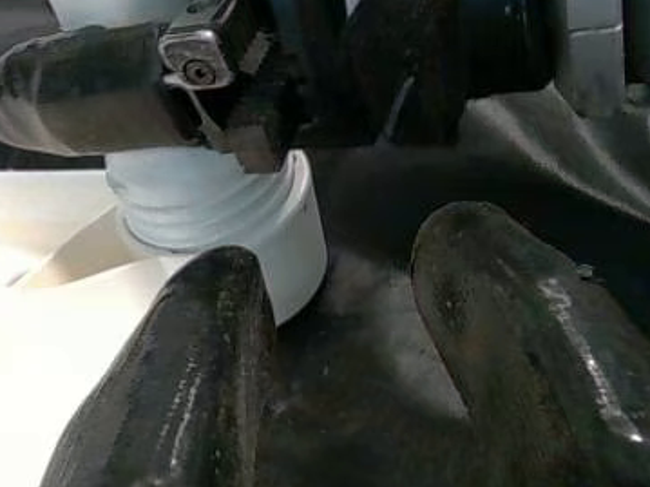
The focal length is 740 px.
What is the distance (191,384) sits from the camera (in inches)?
2.65

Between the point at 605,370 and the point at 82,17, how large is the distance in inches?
4.82

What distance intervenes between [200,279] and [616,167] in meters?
0.165

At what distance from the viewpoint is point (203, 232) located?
0.568ft

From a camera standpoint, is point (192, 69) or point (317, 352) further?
point (317, 352)

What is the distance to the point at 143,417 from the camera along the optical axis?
6.4cm

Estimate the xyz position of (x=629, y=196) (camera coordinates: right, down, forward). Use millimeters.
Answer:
(84, -13, 208)

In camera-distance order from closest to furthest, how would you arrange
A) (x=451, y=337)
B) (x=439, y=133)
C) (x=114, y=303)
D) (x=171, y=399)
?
1. (x=171, y=399)
2. (x=451, y=337)
3. (x=439, y=133)
4. (x=114, y=303)

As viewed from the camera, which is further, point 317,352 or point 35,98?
point 317,352

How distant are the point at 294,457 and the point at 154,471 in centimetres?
12.3

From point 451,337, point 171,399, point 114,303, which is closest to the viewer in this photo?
point 171,399

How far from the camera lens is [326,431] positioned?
0.181 metres

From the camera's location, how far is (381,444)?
177mm

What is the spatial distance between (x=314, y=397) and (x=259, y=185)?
5.5cm

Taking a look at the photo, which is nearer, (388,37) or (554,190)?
(388,37)

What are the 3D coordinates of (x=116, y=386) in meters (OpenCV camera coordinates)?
(-0.019, 0.013, 0.068)

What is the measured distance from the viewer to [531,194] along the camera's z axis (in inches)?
8.43

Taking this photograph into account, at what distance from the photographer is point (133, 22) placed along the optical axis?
0.467 ft

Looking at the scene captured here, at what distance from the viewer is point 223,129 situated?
0.127 meters

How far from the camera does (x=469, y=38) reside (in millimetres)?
118

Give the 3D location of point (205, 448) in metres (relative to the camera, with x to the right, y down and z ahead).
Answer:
(-0.010, 0.017, 0.064)

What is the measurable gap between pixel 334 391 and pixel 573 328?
12.5 cm

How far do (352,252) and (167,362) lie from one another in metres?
0.148
